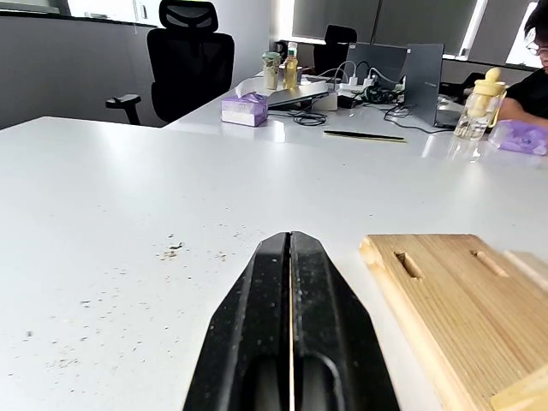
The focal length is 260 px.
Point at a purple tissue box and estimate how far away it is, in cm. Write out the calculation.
Position in the image: (248, 110)
Opposite edges: (222, 109), (267, 109)
Size in the image = 267 - 222 = 45 px
Actual size: about 12.4 cm
Distance = focal length * actual size / size in the image = 260 * 12.4 / 45 = 71.6 cm
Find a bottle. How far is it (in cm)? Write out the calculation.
Position in the image: (480, 115)
Opposite edges: (468, 98), (498, 111)
Size in the image = sqrt((498 - 468)^2 + (111 - 98)^2) = 33 px
Actual size: about 8.7 cm
Distance = focal length * actual size / size in the image = 260 * 8.7 / 33 = 68.5 cm
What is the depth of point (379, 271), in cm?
26.0
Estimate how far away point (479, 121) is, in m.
0.732
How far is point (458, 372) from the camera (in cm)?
16.9
